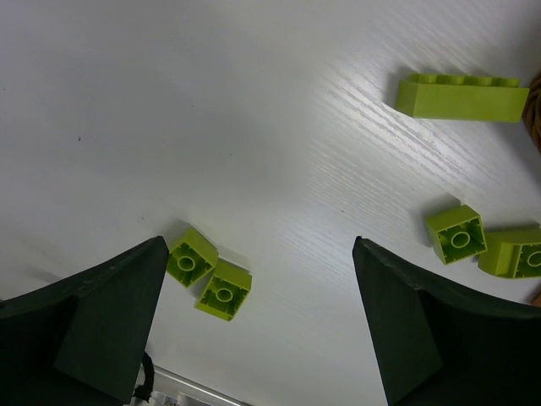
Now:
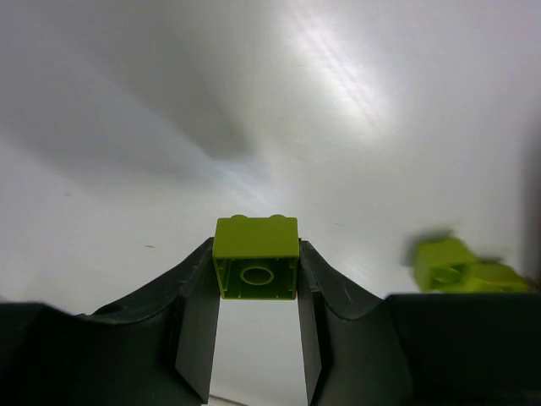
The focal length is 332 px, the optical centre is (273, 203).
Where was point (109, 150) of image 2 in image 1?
[161, 181]
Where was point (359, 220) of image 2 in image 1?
[357, 203]
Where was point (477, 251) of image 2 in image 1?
[498, 217]
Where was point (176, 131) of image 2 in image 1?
[198, 158]
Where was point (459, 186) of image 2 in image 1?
[435, 154]
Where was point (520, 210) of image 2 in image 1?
[518, 164]
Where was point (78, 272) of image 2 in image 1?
hidden
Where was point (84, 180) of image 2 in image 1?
[150, 205]
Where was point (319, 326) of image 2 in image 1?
on the gripper
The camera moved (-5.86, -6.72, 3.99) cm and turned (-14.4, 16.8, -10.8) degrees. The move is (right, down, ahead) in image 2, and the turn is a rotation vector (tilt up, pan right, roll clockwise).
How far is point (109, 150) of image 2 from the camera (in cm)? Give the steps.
Same point in image 1: (161, 181)
Lens distortion: small
Corrected for the turn = (161, 181) rotated by (14.4, -16.8, 10.8) degrees = (42, 46)
Parallax in y = 46 - 150 = -104 px
Pixels from centre = 46 - 203 = -157 px
Depth = (focal length * move down - pixels from centre * move ahead) / parallax = (332 * (-6.72) - (-157) * 3.99) / (-104) = (-2231.04 - (-626.43)) / (-104) = -1604.61 / (-104) = 15.4 cm
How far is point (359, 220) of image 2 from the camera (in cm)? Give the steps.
Same point in image 1: (357, 203)
Lens distortion: small
Corrected for the turn = (357, 203) rotated by (14.4, -16.8, 10.8) degrees = (265, 126)
Parallax in x = 265 - 359 = -94 px
Pixels from centre = 265 - 273 = -8 px
Depth = (focal length * move right - pixels from centre * move ahead) / parallax = (332 * (-5.86) - (-8) * 3.99) / (-94) = (-1945.52 - (-31.92)) / (-94) = -1913.6 / (-94) = 20.4 cm
